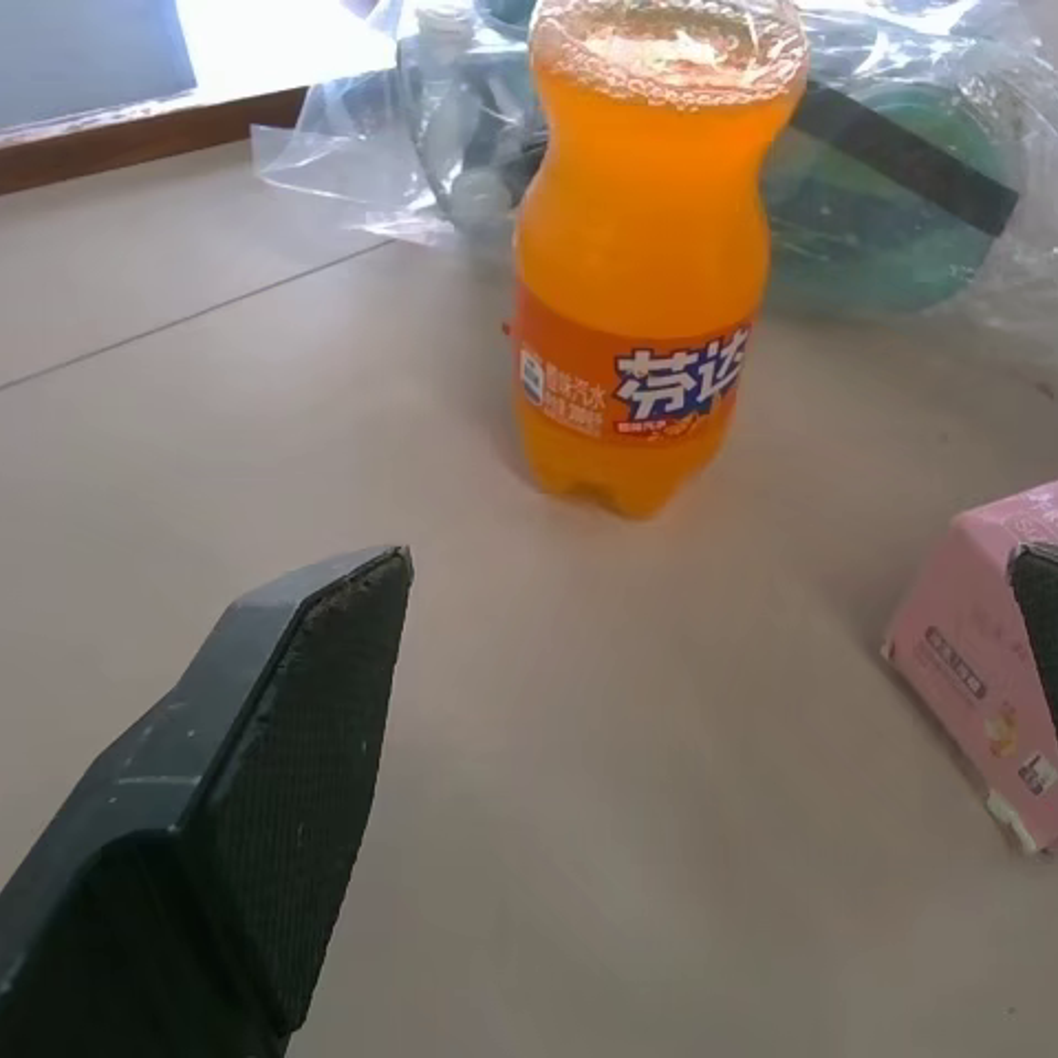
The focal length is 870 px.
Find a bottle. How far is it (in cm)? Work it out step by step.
Location: (644, 265)
Endpoints: (515, 243), (768, 263)
Size in pixels = sqrt((768 - 515)**2 + (263 - 243)**2) = 254 px
Real size ~ 5.7 cm
Depth = focal length * real size / size in pixels = 870 * 5.7 / 254 = 19.5 cm
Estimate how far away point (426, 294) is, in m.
0.269
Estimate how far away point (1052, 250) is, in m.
0.281
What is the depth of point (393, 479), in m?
0.214
